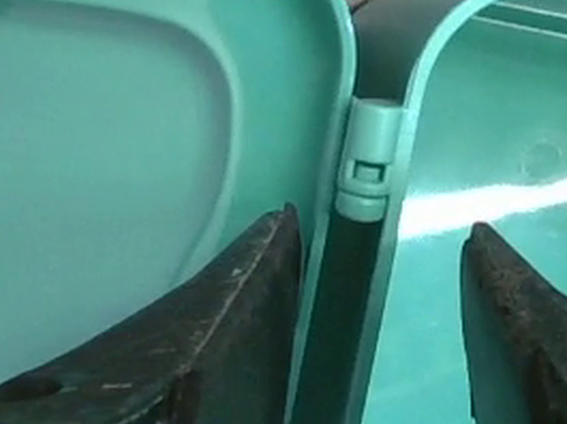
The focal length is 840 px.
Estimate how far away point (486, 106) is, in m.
0.263
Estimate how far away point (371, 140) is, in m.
0.133
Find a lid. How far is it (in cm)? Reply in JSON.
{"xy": [13, 93], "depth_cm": 16.6}
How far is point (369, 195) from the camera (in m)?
0.136
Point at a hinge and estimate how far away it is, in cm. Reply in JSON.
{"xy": [375, 120], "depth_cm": 13.3}
